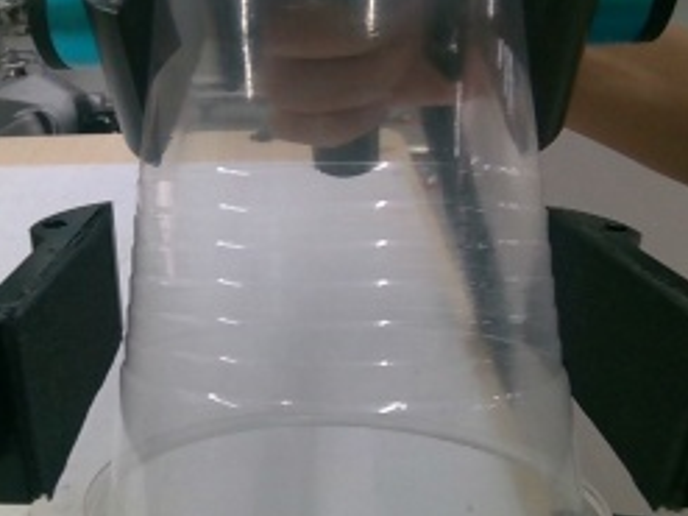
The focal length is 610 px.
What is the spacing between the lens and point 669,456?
0.263ft

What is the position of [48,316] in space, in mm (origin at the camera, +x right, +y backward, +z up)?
(-38, -75, -8)

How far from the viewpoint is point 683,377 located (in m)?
0.078

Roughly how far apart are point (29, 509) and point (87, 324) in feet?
0.633

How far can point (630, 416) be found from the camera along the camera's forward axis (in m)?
0.086

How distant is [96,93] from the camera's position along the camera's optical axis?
6.341ft

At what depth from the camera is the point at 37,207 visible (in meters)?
0.439

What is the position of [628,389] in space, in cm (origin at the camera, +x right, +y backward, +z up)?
(3.8, -8.7, -1.8)

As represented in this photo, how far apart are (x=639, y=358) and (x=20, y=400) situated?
79mm

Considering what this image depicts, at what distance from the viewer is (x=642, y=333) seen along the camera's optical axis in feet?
0.276

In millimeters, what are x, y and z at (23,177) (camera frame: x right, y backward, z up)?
(-273, -485, 69)

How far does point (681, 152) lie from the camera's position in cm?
32.1

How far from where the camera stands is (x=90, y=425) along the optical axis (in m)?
0.268

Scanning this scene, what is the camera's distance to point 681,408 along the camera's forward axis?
78 millimetres
